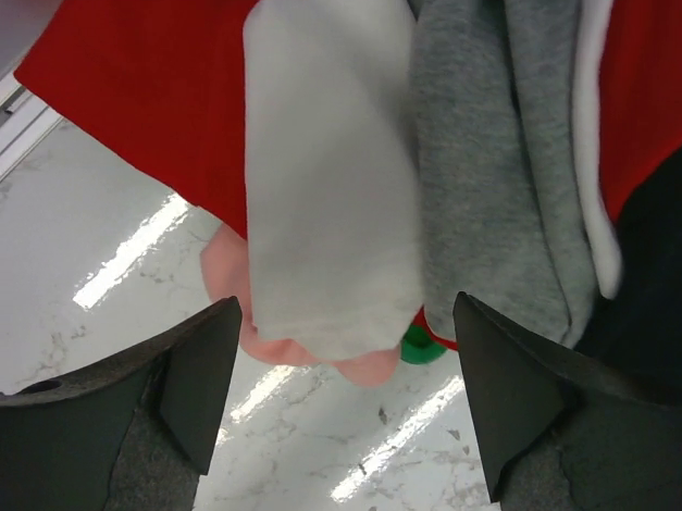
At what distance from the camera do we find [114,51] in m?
0.181

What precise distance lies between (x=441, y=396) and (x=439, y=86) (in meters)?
0.247

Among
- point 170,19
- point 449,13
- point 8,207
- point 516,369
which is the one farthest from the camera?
point 8,207

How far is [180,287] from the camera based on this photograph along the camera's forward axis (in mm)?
276

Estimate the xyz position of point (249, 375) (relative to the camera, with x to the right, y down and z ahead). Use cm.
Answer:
(-6.4, 8.4, 29.8)

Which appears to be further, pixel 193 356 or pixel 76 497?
pixel 193 356

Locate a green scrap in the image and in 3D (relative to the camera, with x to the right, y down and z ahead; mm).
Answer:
[414,343], at (42, 50, 243)

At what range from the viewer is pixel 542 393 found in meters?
0.080

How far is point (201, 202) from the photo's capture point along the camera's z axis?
0.636 feet

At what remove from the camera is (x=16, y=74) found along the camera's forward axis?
18.4cm

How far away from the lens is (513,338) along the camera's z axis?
100 millimetres

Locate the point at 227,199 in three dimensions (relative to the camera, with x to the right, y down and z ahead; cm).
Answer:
(-5.0, -2.5, 19.0)

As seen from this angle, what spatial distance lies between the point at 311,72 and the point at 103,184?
0.166 meters

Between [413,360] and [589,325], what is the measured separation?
0.094m

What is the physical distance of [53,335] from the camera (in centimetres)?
27.1

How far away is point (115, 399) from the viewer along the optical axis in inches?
2.78

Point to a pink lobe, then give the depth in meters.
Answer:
[230,287], 0.203 meters

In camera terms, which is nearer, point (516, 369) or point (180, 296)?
point (516, 369)

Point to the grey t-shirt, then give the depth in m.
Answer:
(485,156), 0.168 m

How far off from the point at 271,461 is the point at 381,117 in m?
0.267
